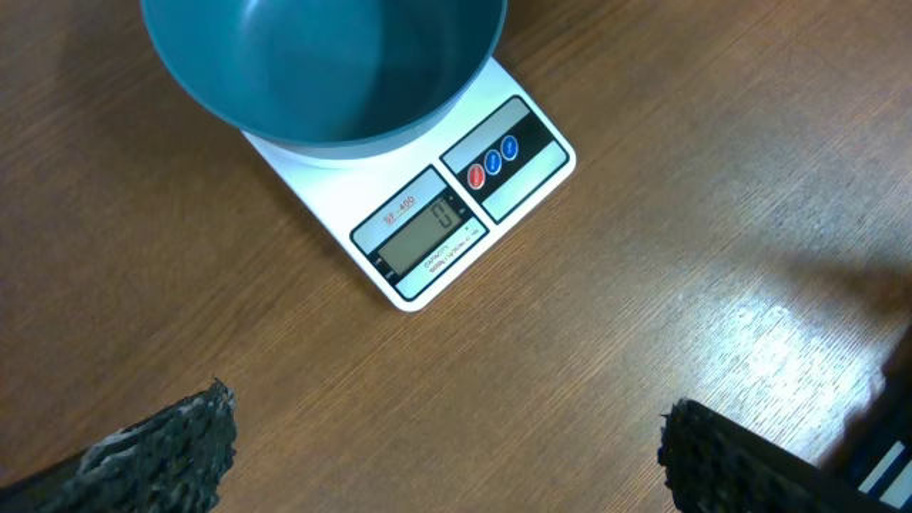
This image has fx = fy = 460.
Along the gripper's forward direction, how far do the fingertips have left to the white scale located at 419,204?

20.0 cm

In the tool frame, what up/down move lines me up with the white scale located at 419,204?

down: 2.4 cm

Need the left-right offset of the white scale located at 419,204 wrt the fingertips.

left: 2.3 cm

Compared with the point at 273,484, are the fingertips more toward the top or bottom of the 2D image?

top

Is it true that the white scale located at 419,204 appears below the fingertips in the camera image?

no

